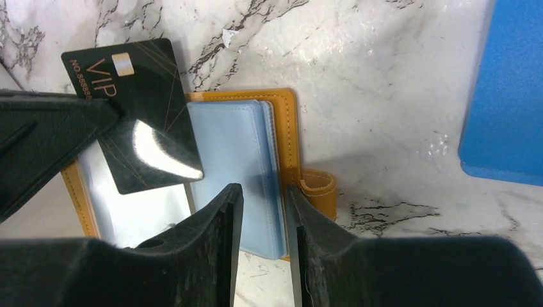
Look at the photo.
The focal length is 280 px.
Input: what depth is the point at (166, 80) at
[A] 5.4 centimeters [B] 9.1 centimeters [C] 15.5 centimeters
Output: C
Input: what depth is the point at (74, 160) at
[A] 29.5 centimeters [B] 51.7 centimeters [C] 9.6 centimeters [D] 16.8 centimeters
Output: D
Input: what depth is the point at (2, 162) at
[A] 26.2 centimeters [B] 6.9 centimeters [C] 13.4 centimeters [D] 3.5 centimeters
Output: C
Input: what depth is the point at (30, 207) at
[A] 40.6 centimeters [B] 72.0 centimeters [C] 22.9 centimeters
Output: C
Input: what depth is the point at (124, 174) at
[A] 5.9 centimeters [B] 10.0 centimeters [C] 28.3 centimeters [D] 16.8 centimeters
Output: D
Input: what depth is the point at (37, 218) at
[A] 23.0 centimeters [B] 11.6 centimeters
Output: A
